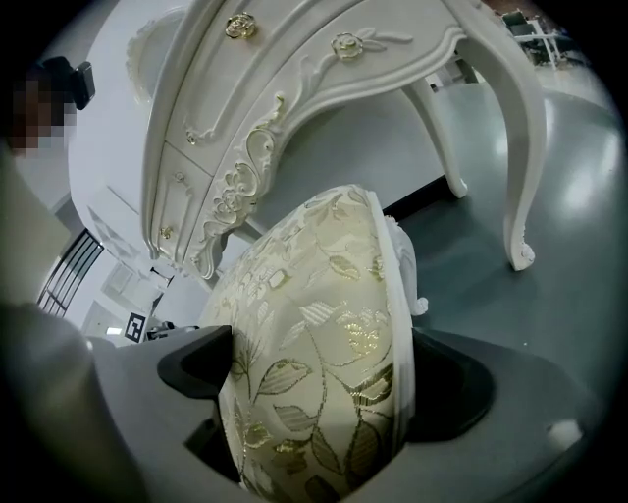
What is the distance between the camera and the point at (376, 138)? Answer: approximately 42.1 centimeters
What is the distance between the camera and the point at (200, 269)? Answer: approximately 37.0 centimeters
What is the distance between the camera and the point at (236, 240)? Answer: approximately 89.7 centimeters
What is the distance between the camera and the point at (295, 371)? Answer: approximately 6.4 centimeters
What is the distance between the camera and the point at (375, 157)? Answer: approximately 47.6 centimeters
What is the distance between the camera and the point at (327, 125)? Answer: approximately 41.0 centimeters
